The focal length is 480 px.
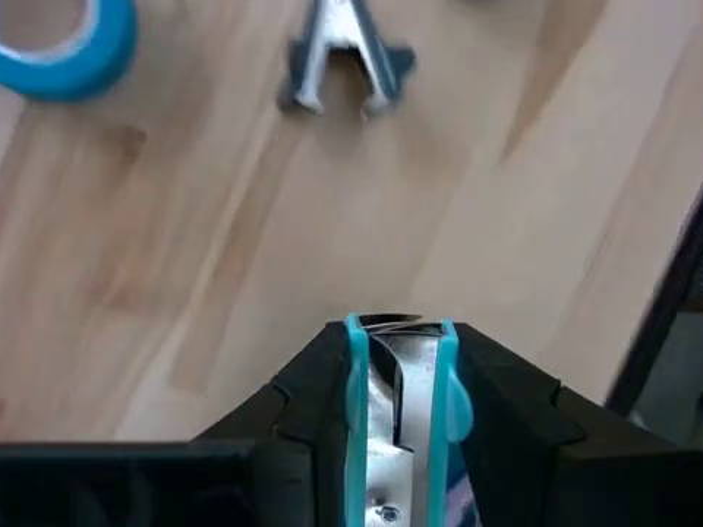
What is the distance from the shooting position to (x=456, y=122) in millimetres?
225

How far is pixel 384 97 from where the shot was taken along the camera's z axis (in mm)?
187

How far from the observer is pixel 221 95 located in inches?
7.71

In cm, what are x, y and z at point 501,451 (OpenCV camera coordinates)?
(2.2, 2.8, 7.0)

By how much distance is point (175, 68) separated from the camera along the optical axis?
190 mm

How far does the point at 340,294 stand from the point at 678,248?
20.4cm

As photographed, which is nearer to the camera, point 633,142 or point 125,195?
point 125,195

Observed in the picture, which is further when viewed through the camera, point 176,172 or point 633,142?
point 633,142

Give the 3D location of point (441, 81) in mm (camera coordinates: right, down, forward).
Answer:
(42, -85, 220)

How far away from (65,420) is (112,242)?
0.080m

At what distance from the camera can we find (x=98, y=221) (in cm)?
19.1

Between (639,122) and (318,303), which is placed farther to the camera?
(639,122)

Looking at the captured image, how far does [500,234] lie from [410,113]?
0.076 m

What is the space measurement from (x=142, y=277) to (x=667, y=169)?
27.8 centimetres

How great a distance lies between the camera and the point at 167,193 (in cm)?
19.6

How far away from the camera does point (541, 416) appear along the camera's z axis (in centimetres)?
6.4

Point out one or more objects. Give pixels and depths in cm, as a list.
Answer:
- stapler remover [396,385]: 9.4 cm

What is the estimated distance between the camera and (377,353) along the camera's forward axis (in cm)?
9.5
